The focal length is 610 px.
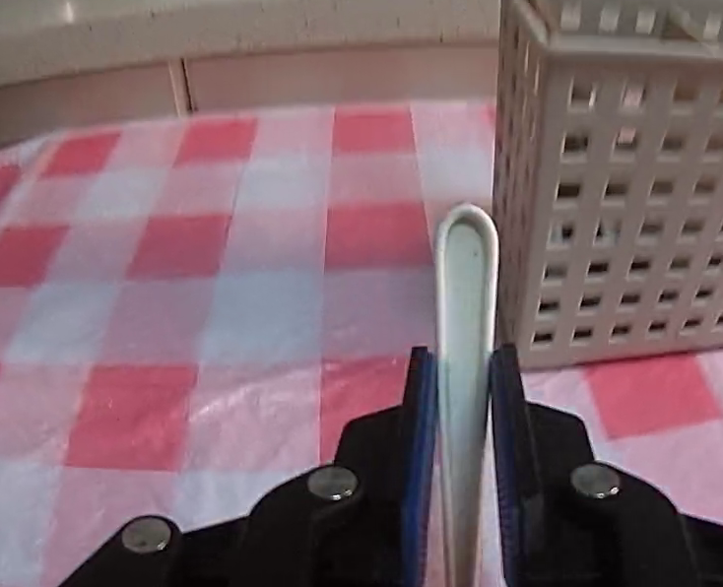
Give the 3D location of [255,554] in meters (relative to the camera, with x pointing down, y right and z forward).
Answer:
(0.033, -0.014, 0.072)

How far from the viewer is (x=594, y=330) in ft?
0.771

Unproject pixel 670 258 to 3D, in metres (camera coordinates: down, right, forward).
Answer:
(-0.011, 0.115, 0.207)

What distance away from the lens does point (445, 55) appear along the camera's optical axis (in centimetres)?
41.4

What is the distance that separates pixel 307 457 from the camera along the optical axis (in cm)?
23.3

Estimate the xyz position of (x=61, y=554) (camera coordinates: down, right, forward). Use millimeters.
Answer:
(104, -120, 203)

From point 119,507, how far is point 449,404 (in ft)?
0.538

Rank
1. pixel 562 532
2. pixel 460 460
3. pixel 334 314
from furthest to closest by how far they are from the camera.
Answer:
pixel 334 314, pixel 460 460, pixel 562 532

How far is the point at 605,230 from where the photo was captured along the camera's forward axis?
0.204 metres

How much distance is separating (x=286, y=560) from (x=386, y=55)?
402 millimetres

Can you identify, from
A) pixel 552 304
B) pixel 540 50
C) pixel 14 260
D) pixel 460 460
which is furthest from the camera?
pixel 14 260

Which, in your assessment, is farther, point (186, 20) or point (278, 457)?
point (186, 20)

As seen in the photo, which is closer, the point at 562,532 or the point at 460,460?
the point at 562,532

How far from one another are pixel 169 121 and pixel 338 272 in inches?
9.07

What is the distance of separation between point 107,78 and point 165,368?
271mm

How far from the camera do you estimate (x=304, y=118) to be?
43.7 centimetres

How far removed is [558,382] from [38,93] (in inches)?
17.24

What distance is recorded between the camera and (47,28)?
381 mm

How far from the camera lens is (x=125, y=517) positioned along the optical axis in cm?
21.6

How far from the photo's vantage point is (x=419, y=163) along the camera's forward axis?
1.261 ft

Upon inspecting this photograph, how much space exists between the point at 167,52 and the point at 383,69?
160mm

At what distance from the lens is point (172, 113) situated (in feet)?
1.489

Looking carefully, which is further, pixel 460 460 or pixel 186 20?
pixel 186 20
